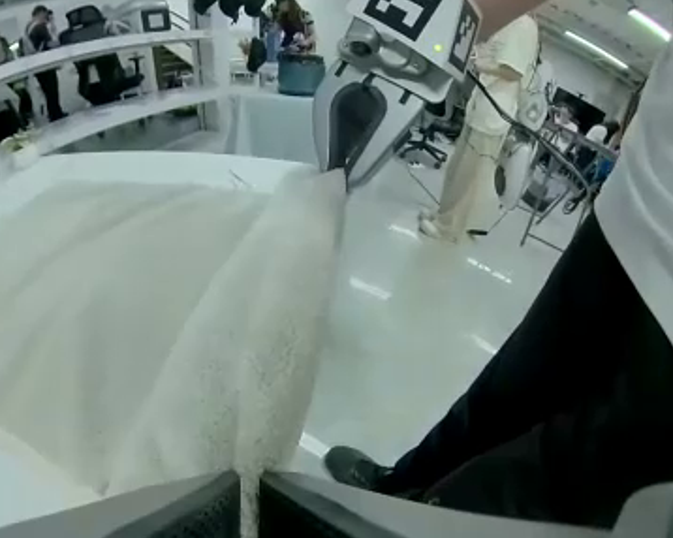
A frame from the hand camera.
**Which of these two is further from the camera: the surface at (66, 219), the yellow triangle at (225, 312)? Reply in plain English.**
I don't see a yellow triangle.

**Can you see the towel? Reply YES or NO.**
YES

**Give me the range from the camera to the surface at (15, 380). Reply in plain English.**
Close to 0.097 meters.

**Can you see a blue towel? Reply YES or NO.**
NO

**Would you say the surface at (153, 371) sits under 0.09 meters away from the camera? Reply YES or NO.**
NO

